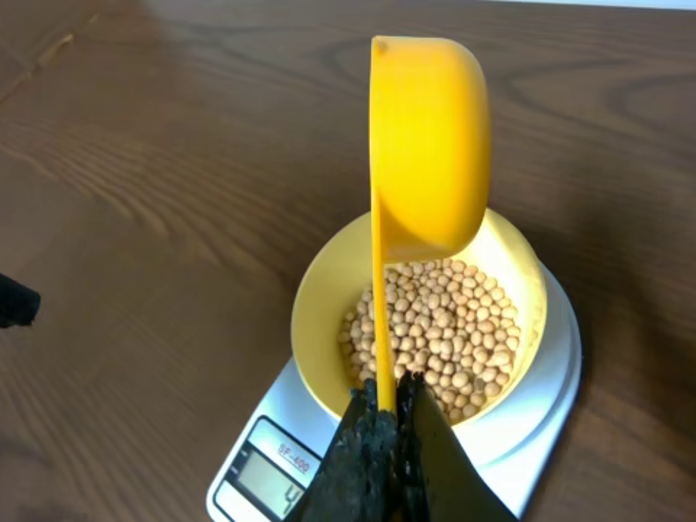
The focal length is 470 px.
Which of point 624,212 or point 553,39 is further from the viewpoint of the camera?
point 553,39

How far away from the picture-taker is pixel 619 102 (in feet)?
1.083

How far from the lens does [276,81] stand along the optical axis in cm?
50.1

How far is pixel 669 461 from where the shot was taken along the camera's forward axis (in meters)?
0.214

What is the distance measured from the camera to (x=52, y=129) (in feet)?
2.042

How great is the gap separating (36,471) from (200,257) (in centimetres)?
19.0

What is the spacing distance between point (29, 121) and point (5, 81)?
0.417ft

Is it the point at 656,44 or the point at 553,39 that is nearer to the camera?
the point at 656,44

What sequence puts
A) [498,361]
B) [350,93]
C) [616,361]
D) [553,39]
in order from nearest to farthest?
[498,361], [616,361], [553,39], [350,93]

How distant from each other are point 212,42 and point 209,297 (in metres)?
0.382

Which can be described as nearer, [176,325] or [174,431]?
[174,431]

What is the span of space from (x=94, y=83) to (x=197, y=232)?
1.250 ft

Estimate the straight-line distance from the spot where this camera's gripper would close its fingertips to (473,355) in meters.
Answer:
0.144

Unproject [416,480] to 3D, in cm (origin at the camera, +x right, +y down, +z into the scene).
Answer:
(0.9, 3.0, 6.3)

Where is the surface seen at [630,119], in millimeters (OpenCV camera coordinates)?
(201, -101, 320)

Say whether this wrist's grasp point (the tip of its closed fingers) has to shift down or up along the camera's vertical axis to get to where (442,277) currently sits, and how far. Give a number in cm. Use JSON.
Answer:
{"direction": "up", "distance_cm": 2.5}

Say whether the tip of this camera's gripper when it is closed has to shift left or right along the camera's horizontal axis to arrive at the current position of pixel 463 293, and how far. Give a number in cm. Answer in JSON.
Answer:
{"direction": "right", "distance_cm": 5.5}

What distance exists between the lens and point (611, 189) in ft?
0.976

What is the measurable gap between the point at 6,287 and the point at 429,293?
0.187m

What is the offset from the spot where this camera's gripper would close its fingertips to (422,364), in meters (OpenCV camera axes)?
(0.031, 0.016, 0.134)

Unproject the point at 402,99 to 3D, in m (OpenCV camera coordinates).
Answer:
(0.014, -0.041, 0.117)

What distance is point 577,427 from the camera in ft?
0.773

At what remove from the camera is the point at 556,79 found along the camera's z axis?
0.364 meters

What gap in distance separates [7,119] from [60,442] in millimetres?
539

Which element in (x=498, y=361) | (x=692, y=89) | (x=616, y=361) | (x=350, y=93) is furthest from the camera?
(x=350, y=93)

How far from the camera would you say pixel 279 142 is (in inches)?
17.51

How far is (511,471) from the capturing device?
216mm
